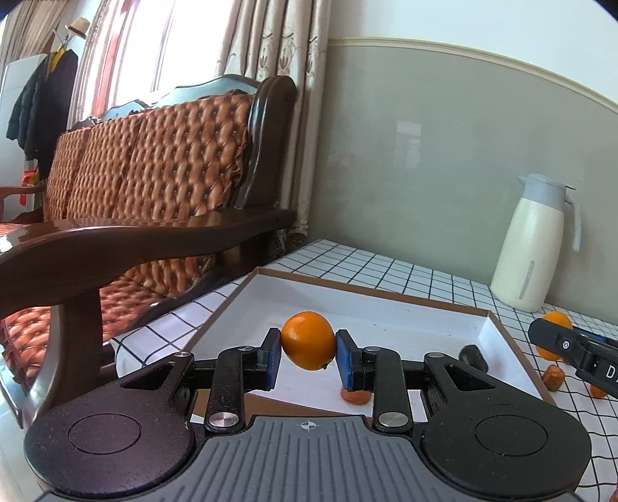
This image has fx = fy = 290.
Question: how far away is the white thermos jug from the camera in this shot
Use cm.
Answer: Depth: 44.1 cm.

